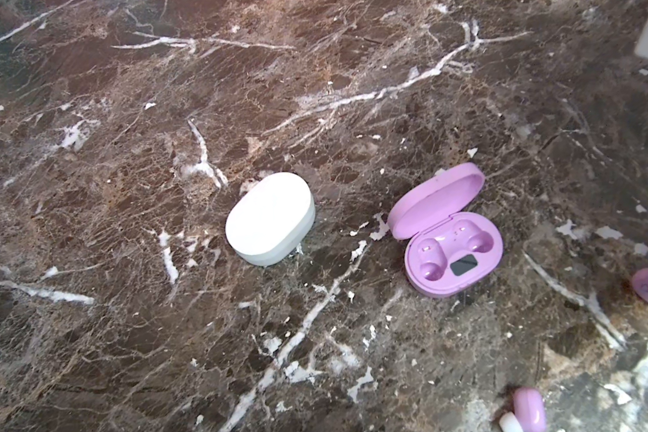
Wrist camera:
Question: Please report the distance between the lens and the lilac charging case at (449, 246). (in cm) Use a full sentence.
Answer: From the viewpoint of this photo, the lilac charging case at (449, 246) is 20.6 centimetres away.

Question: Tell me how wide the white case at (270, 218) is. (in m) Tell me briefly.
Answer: The white case at (270, 218) has a width of 0.059 metres.

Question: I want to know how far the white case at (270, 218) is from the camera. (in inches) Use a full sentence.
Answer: The estimated depth of the white case at (270, 218) from the camera is 8.4 inches.

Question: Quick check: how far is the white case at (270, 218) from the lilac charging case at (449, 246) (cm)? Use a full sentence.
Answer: The 3D distance between the white case at (270, 218) and the lilac charging case at (449, 246) comes to 11.0 centimetres.

